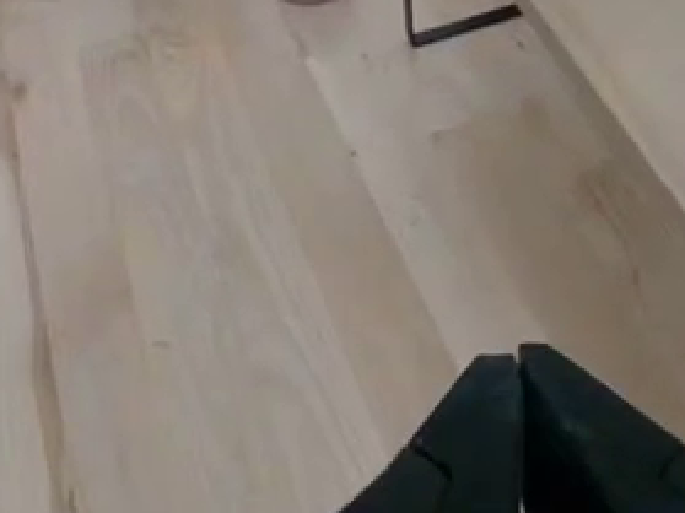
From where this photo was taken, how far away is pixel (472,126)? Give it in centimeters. 47.5 cm
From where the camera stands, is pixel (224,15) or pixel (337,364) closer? pixel (337,364)
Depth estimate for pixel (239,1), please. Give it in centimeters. 57.9 cm
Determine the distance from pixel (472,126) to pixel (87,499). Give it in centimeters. 28.9 cm
